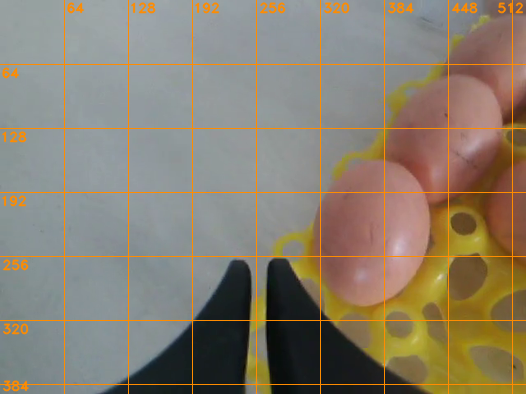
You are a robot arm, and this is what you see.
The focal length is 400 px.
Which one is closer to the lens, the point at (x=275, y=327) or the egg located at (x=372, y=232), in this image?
point at (x=275, y=327)
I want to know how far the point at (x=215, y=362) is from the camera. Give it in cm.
6.9
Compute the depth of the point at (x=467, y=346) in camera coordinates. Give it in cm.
17.3
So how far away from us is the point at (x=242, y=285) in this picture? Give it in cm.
9.8
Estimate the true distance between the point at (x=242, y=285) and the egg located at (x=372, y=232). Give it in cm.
6.4
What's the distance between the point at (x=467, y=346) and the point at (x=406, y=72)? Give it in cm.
16.6
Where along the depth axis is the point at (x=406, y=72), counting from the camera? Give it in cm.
26.1
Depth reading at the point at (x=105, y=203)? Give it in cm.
25.8
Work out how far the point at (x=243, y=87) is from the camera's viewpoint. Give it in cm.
28.0
